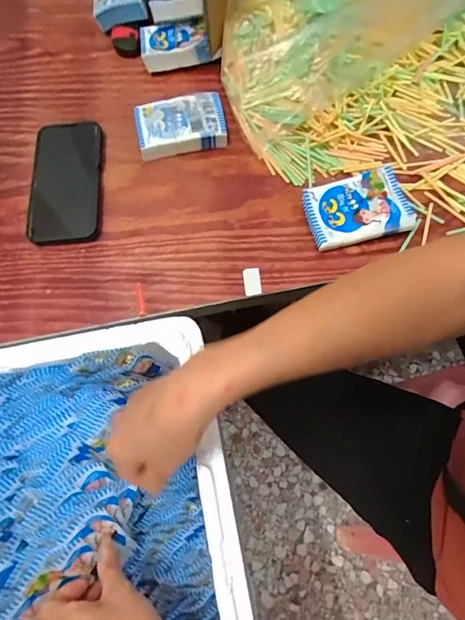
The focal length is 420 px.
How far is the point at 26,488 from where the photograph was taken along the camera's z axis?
0.393 m

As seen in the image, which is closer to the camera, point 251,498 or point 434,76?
point 434,76

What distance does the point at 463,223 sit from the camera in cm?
45.6

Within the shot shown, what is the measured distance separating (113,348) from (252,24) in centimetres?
40.3

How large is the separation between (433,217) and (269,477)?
70.1 cm

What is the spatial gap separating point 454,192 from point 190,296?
0.318m

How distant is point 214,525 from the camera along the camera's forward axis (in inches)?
13.89

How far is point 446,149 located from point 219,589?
20.12 inches

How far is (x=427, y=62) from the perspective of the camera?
526mm

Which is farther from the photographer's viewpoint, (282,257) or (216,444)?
(282,257)

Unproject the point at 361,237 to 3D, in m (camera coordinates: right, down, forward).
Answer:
(0.138, -0.077, 0.444)

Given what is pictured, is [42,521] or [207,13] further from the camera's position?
[207,13]

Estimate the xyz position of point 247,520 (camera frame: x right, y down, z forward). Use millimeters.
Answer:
(33, 462, 915)

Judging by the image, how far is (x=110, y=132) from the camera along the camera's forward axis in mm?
523

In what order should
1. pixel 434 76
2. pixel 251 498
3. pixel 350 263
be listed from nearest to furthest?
pixel 350 263, pixel 434 76, pixel 251 498

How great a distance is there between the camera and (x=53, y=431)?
40.8cm

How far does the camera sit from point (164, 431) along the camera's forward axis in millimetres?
301

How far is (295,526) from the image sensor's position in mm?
907

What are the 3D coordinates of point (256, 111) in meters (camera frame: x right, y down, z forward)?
(0.029, -0.238, 0.499)

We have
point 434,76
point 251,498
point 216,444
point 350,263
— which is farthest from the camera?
point 251,498

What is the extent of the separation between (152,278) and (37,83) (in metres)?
0.347

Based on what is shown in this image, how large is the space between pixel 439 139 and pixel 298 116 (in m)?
0.170

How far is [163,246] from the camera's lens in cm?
46.4
